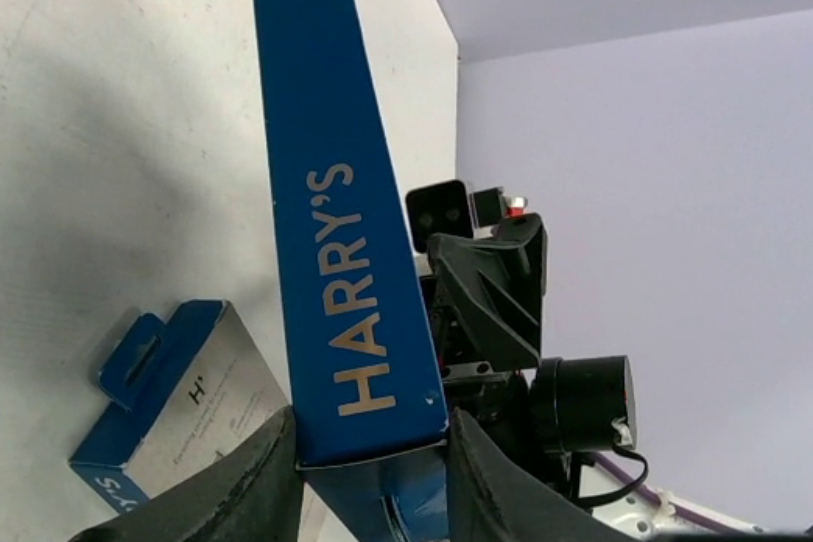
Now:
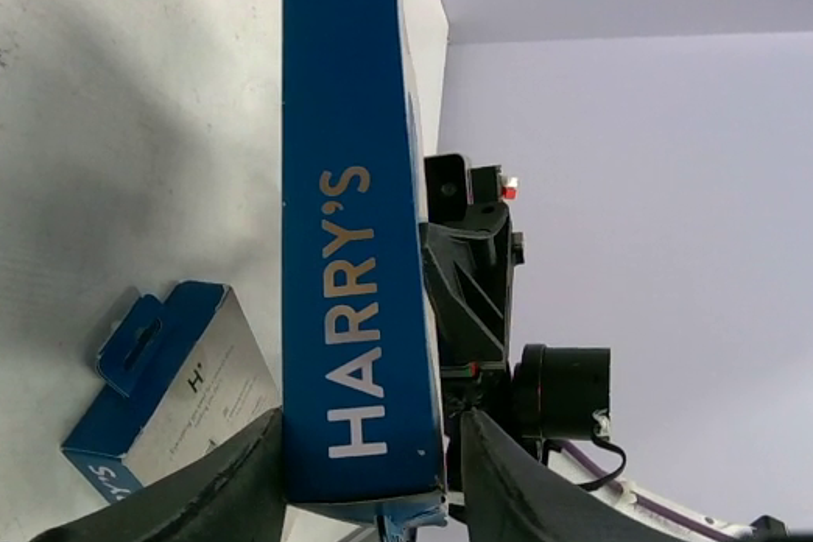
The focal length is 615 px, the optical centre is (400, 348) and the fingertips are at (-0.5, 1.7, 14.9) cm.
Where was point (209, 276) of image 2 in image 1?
[209, 294]
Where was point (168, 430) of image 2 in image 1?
[171, 441]
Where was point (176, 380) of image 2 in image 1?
[176, 392]
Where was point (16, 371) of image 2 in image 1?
[18, 389]
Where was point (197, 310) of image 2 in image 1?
[196, 326]
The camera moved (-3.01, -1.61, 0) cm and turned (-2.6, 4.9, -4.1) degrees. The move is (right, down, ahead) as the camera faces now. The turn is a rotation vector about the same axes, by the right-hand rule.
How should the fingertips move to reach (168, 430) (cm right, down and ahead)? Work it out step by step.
In image 1: (171, 441)
Lens distortion: small
Without the rotation = (171, 441) rotated by (2.6, -4.9, 4.1) degrees = (105, 397)
Disparity in x = 105 - 168 = -63 px
Pixels from centre = 105 - 400 = -295 px
Depth = (focal length * move right - pixels from centre * move ahead) / disparity = (615 * (-3.01) - (-295) * 0) / (-63) = (-1851.15 - 0) / (-63) = -1851.15 / (-63) = 29.4 cm
Right of the camera = (x - centre x) * depth / focal length = (168 - 400) * 29.4 / 615 = -11.1 cm
Down from the camera = (y - centre y) * depth / focal length = (430 - 348) * 29.4 / 615 = 3.9 cm
Offset = (right, down, depth) - fingertips = (-11.1, 3.9, 29.4) - (-0.5, 1.7, 14.9) = (-10.6, 2.2, 14.5) cm
Is that point where the fingertips would close? no
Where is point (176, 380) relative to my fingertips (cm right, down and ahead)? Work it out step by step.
In image 1: (176, 392)
Lens distortion: small
Without the rotation = (176, 392) rotated by (2.6, -4.9, 4.1) degrees = (113, 347)
Disparity in x = 113 - 176 = -63 px
Pixels from centre = 113 - 400 = -287 px
Depth = (focal length * move right - pixels from centre * move ahead) / disparity = (615 * (-3.01) - (-287) * 0) / (-63) = (-1851.15 - 0) / (-63) = -1851.15 / (-63) = 29.4 cm
Right of the camera = (x - centre x) * depth / focal length = (176 - 400) * 29.4 / 615 = -10.7 cm
Down from the camera = (y - centre y) * depth / focal length = (380 - 348) * 29.4 / 615 = 1.5 cm
Offset = (right, down, depth) - fingertips = (-10.7, 1.5, 29.4) - (-0.5, 1.7, 14.9) = (-10.2, -0.2, 14.5) cm
Is that point where the fingertips would close? no
